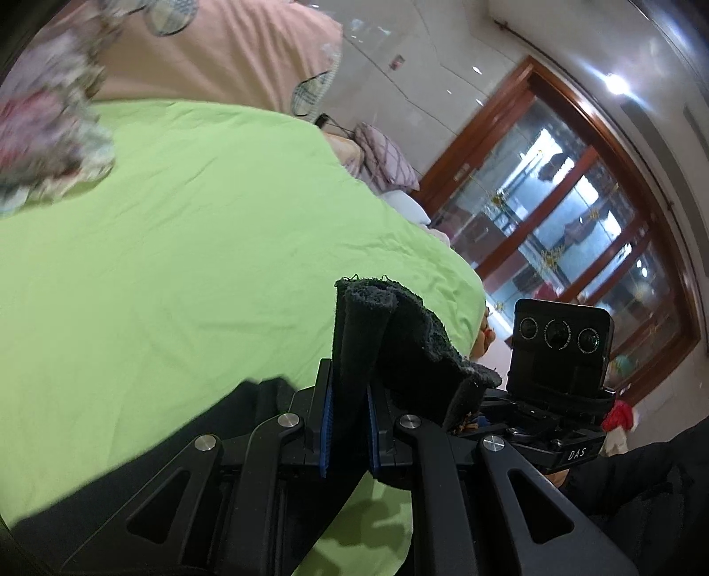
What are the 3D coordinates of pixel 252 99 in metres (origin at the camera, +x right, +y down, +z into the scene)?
(-0.214, -0.441, 0.463)

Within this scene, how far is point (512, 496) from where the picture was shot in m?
0.046

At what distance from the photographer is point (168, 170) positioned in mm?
287

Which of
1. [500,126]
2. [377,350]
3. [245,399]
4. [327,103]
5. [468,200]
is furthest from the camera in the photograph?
[468,200]

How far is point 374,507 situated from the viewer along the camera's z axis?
189 millimetres

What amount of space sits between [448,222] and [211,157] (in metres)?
2.104

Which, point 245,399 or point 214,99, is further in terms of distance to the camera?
point 214,99

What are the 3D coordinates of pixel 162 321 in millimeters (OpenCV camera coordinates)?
(-162, 20, 198)

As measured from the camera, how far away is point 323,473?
6.7cm

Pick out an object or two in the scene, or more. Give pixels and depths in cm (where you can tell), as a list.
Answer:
- dark pants (412, 346): 10.4 cm
- wooden glass door (576, 200)
- green bed sheet (177, 266): 23.7 cm

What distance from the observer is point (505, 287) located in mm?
2245

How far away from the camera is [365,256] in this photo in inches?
17.58

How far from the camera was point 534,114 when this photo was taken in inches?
58.04

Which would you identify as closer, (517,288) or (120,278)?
(120,278)

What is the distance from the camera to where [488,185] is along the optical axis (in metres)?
1.943

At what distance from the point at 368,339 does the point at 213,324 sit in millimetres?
184

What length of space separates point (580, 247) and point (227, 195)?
2690 millimetres

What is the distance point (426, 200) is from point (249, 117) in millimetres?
1679
